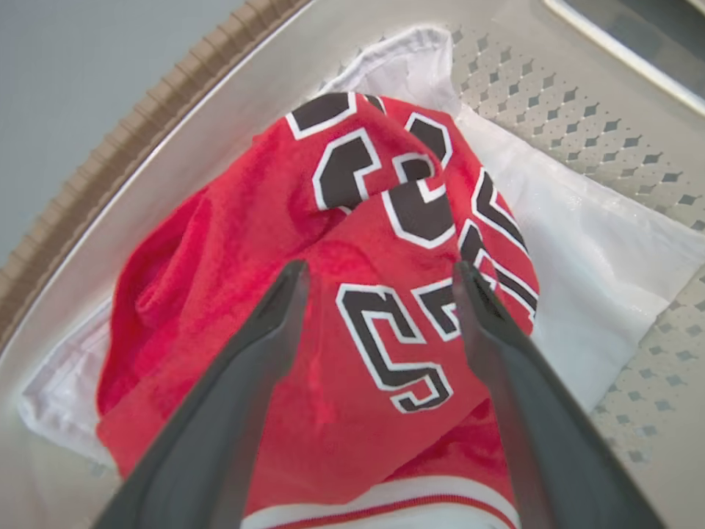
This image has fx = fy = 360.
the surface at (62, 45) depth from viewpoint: 29 centimetres
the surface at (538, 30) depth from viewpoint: 16 centimetres
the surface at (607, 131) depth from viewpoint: 18 centimetres
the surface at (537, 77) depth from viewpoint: 18 centimetres
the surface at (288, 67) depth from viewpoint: 14 centimetres
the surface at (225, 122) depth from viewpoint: 13 centimetres
